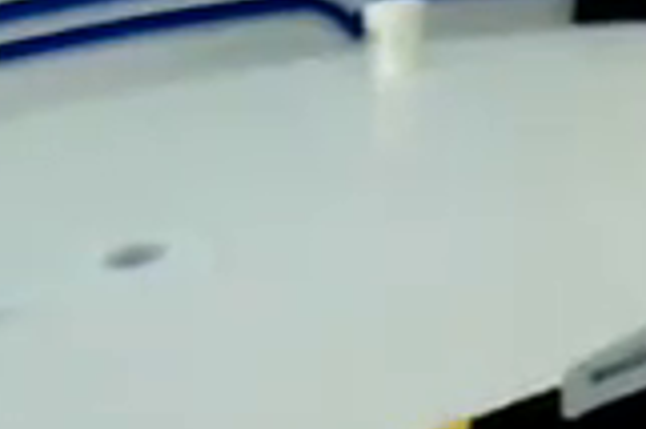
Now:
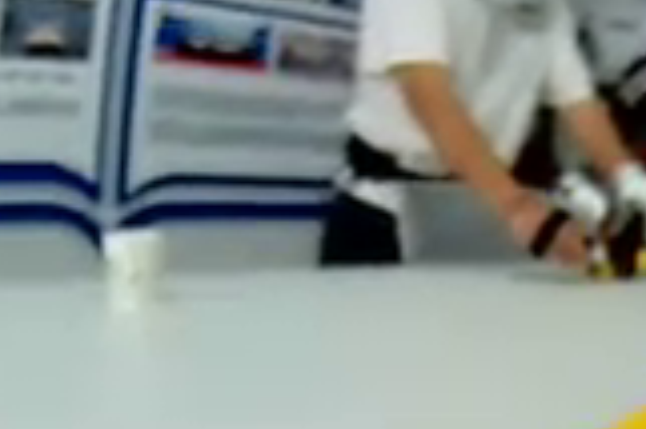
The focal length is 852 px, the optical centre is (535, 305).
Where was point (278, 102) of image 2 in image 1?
out of view
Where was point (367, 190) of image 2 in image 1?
out of view
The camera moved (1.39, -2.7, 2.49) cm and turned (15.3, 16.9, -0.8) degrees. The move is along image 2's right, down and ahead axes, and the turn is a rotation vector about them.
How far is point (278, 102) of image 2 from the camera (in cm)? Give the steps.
Match in image 1: out of view, so can't triangulate
Depth by eye: about 245.9 cm
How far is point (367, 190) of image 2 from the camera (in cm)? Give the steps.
Match in image 1: out of view, so can't triangulate
Depth by eye: about 156.7 cm
